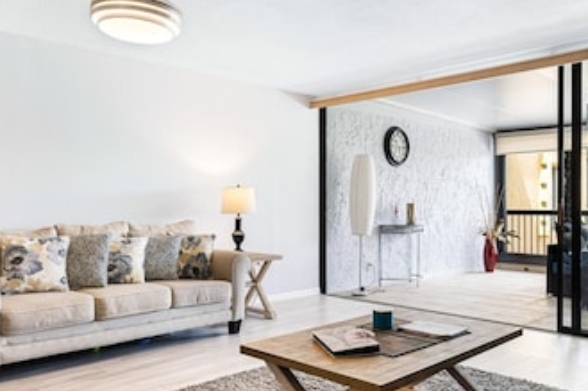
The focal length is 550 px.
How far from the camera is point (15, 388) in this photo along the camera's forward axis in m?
2.98

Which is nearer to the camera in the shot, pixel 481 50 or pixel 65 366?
pixel 65 366

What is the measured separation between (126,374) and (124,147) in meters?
2.04

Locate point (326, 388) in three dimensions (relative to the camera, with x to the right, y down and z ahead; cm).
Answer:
(17, 103, 286)

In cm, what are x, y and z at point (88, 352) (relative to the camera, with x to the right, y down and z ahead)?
(-140, 108, 370)

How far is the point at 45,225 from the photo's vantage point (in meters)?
4.14

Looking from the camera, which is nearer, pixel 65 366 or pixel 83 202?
pixel 65 366

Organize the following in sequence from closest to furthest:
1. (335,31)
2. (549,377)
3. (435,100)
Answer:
(549,377) → (335,31) → (435,100)

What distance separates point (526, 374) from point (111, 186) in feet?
11.0

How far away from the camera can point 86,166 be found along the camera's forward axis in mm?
4366

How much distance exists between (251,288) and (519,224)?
5.43 metres

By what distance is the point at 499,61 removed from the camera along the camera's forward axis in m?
4.49

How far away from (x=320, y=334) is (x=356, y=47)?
2692 mm

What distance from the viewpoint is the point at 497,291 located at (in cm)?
627

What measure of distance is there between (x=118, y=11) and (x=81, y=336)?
1.91 meters

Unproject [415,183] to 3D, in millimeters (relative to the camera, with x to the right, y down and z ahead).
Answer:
(1610, -154, 7232)

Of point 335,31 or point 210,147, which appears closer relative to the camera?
point 335,31

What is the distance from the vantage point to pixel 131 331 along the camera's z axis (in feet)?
11.7

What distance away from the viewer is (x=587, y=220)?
4.17 meters

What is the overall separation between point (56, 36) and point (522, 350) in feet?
13.0

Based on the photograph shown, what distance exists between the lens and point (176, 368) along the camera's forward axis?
10.8 feet

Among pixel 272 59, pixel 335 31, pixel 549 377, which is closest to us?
pixel 549 377

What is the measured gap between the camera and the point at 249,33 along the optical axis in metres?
3.95
